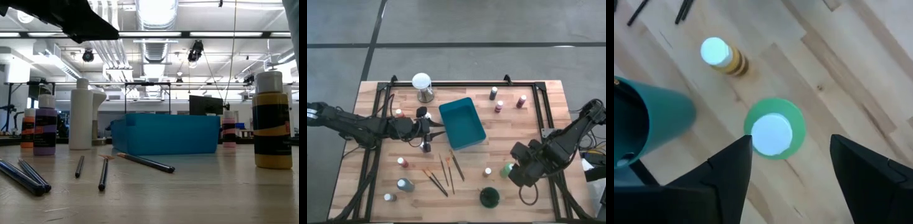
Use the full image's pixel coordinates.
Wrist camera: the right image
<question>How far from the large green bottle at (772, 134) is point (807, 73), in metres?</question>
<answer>roughly 0.175 m</answer>
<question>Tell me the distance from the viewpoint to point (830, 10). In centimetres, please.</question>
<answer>Depth: 27.5 cm.</answer>
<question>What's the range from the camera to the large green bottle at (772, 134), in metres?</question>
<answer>Looks like 0.134 m.</answer>
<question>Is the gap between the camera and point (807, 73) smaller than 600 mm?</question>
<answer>Yes.</answer>
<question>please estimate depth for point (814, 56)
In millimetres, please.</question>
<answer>That's 282 mm.</answer>
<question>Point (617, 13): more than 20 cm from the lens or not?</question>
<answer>Yes.</answer>
